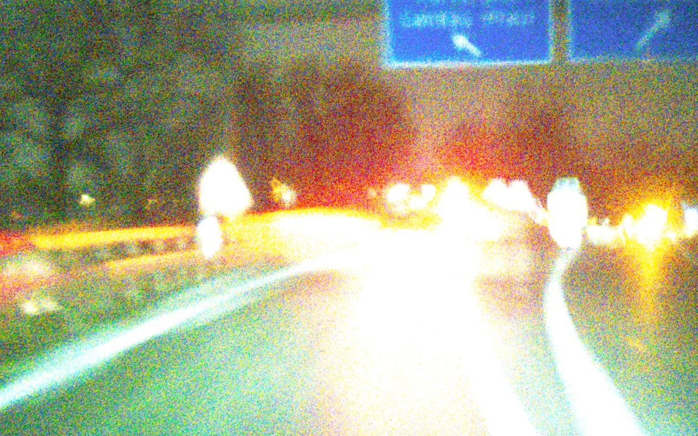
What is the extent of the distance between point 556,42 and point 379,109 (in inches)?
198

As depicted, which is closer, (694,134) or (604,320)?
(604,320)

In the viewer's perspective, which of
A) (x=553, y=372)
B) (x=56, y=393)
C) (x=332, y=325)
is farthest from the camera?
(x=332, y=325)

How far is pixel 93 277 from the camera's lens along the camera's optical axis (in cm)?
1241

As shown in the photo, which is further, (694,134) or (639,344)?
(694,134)

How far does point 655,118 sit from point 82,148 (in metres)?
15.3

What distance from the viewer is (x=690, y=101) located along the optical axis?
24365mm

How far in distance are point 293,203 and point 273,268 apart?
1769 millimetres

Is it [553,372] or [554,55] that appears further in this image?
[554,55]

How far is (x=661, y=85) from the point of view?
2437 cm

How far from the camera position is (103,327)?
11.5 meters

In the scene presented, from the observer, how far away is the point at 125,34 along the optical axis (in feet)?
72.9

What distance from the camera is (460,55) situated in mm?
24528

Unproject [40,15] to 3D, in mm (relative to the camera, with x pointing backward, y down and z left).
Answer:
(-22747, -4688, 7457)

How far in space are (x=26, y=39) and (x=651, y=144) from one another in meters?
16.8

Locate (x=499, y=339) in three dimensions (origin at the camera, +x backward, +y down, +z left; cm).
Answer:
(-1117, 140, -183)

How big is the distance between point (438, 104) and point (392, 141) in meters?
1.56

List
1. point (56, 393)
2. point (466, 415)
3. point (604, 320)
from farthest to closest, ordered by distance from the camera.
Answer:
1. point (604, 320)
2. point (56, 393)
3. point (466, 415)

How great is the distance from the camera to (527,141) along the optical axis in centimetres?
2471

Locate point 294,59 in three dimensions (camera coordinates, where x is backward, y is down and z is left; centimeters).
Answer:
(-2473, -403, 145)

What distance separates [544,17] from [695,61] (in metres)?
4.16

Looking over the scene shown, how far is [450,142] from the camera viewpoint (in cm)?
2489

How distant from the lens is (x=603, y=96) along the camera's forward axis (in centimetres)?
2448
